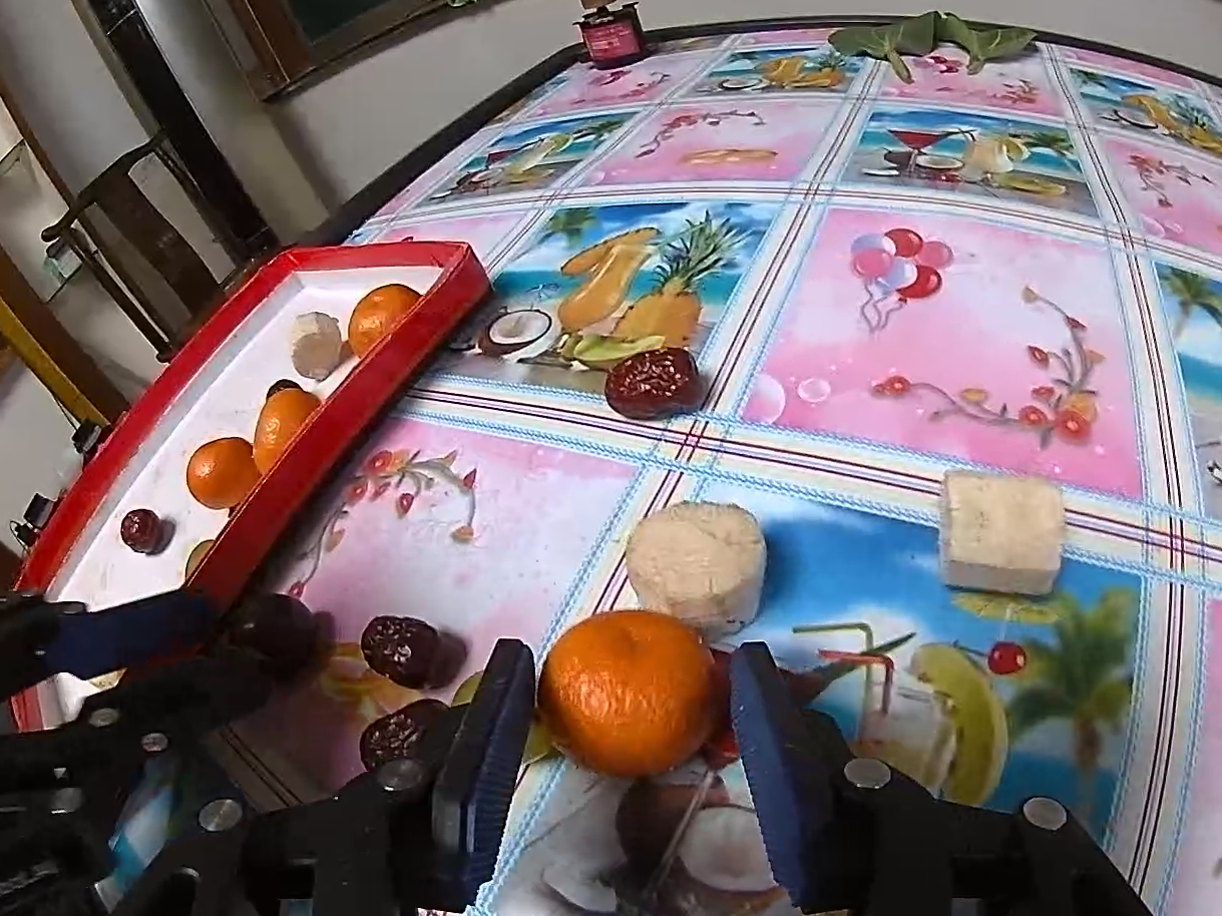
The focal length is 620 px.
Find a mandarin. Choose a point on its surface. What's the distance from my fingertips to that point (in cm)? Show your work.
Where the fingertips would meet: pixel (633, 670), depth ≈ 12.9 cm
Mandarin: pixel (625, 684), depth ≈ 11.0 cm
Forward = object depth − fingertip depth = 11.0 − 12.9 = -1.9 cm
Right of the fingertips ≈ -0.2 cm
Down from the fingertips ≈ -0.2 cm
Total distance = √(forward² + right² + down²) = √((-1.9)² + (-0.2)² + (-0.2)²) = 1.9 cm
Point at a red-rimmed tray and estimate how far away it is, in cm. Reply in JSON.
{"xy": [213, 386], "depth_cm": 31.8}
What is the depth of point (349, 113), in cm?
146.3
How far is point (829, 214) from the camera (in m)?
0.232
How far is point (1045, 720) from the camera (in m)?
0.106
